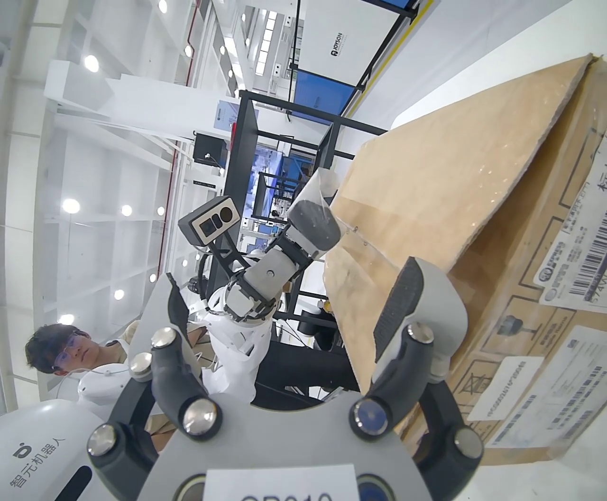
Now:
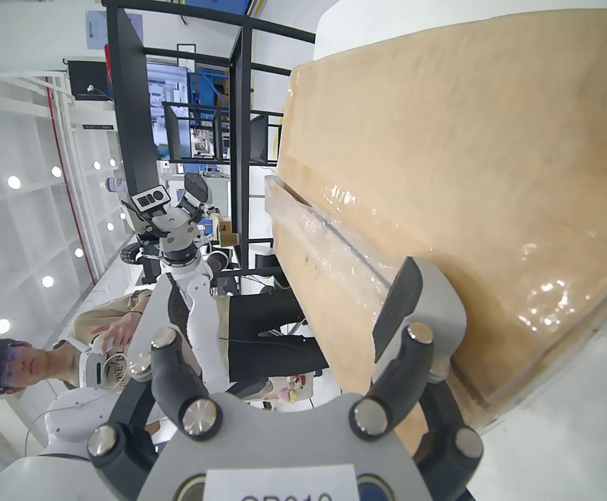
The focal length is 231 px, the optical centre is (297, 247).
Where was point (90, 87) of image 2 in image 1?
[207, 155]
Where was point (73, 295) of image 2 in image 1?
[133, 313]
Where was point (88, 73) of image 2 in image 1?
[209, 144]
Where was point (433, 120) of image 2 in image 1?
[440, 157]
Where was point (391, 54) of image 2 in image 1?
[423, 127]
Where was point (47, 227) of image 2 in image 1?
[138, 252]
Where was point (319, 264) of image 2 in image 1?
[359, 276]
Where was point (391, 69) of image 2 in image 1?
[422, 136]
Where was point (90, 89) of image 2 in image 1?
[207, 156]
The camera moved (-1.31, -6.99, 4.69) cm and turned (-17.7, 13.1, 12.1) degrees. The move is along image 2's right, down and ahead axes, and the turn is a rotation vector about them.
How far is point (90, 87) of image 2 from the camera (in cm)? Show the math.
In image 1: (207, 155)
Lens distortion: too large to triangulate
Estimated depth ≈ 242.6 cm
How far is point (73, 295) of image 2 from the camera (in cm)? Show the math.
In image 1: (133, 313)
Lens distortion: too large to triangulate
Estimated depth ≈ 447.4 cm
